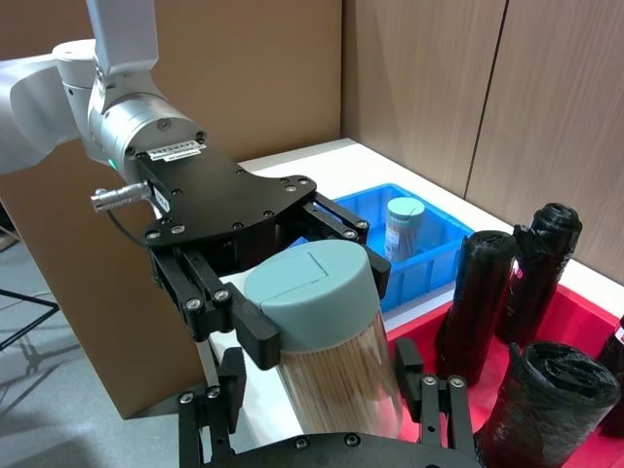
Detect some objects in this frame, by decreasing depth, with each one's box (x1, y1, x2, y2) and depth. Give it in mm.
- blue plastic bin: [335, 184, 473, 312]; 526 mm
- red plastic bin: [388, 286, 624, 468]; 388 mm
- black plastic bag roll: [496, 204, 582, 346]; 349 mm
- black plastic bag roll: [436, 231, 517, 385]; 347 mm
- black plastic bag roll: [475, 342, 620, 468]; 200 mm

